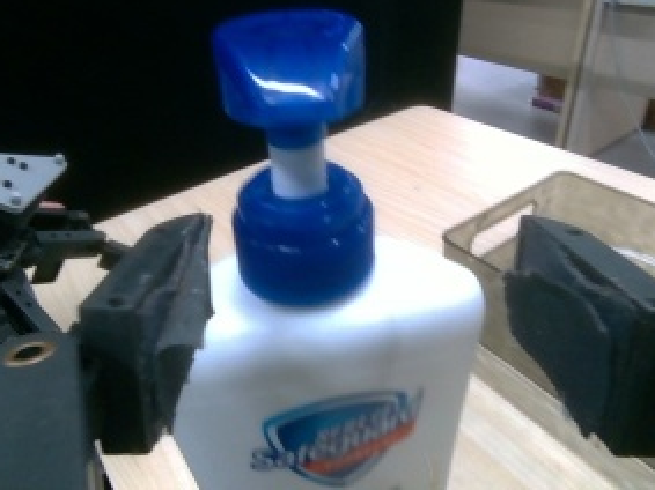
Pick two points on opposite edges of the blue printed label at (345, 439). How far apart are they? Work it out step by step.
Physical span ≈ 4.7 cm
Edges: (251, 455), (413, 428)
Span in pixels = √((413 - 251)² + (455 - 428)²) = 164 px
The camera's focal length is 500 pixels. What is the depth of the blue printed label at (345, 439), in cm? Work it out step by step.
Distance from the camera = focal length · physical span / span in pixels = 500 · 4.7 / 164 = 14.3 cm
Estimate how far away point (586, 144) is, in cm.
181.7
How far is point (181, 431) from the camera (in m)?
0.139
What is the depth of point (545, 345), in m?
0.089
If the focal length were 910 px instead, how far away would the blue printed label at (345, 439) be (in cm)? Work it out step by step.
Distance from the camera = focal length · physical span / span in pixels = 910 · 4.7 / 164 = 26.1 cm
